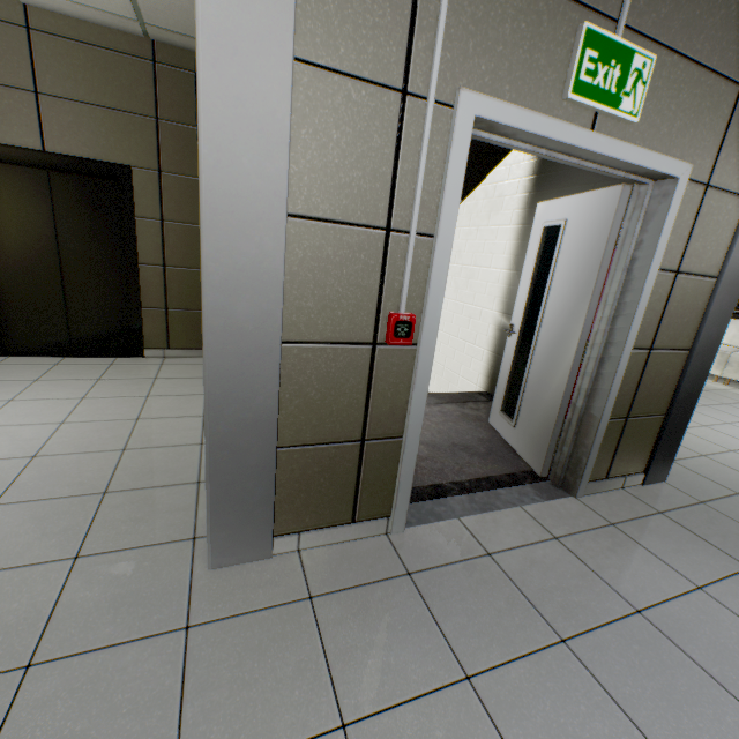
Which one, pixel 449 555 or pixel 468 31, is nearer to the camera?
pixel 468 31

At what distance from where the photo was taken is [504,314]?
4.44 m

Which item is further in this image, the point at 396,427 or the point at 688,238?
the point at 688,238

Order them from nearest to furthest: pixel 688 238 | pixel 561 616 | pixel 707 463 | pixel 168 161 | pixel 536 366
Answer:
pixel 561 616 < pixel 688 238 < pixel 536 366 < pixel 707 463 < pixel 168 161

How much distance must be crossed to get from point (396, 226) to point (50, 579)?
215cm

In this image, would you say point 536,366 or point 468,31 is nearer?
point 468,31

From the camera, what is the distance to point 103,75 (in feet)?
11.9

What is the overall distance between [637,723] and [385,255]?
2.01 metres

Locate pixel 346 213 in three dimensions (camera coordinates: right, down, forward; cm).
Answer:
(-9, -63, 149)

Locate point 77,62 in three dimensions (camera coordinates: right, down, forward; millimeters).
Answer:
(-2796, -2940, 3543)

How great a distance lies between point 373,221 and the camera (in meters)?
1.54

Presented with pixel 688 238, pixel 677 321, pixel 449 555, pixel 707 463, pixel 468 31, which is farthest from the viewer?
pixel 707 463

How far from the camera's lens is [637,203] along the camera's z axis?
221cm

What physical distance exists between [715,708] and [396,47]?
9.10 ft

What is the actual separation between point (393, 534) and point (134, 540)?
1346 millimetres

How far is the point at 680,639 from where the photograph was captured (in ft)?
5.51

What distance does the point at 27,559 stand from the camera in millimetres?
1695

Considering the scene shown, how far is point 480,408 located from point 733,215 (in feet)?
8.30

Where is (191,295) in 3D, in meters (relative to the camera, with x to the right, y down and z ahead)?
(-2.18, -0.91, 4.52)

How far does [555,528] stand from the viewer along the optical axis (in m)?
2.32

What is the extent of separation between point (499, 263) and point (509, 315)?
676 mm

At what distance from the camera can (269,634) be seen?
149 centimetres

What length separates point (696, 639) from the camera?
5.54ft
